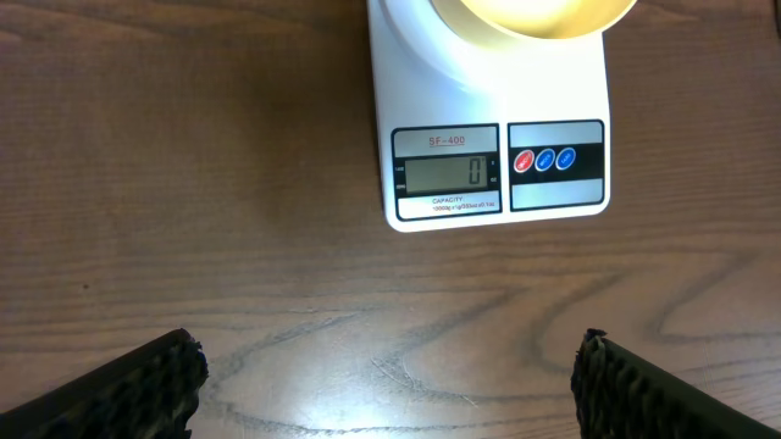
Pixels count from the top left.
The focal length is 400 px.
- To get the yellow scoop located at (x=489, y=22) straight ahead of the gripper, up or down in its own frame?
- In the gripper frame, pointing straight at the yellow scoop located at (x=489, y=22) requires the gripper to move up.
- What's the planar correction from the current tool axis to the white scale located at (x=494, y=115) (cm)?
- In the tool frame, pointing the fingers straight at the white scale located at (x=494, y=115) calls for a shift of 6.3 cm to the right and 2.3 cm up.
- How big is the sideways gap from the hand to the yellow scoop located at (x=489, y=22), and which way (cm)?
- 4.4 cm to the right to line up with the yellow scoop located at (x=489, y=22).
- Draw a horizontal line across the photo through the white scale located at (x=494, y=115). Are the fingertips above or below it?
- The fingertips appear below the white scale located at (x=494, y=115) in the photo.
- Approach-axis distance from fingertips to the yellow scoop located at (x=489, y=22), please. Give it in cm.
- The yellow scoop located at (x=489, y=22): 12.9 cm.
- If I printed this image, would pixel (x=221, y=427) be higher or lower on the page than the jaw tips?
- In the image, pixel (x=221, y=427) appears lower than the jaw tips.
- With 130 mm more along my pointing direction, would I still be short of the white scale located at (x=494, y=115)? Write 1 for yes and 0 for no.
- 1
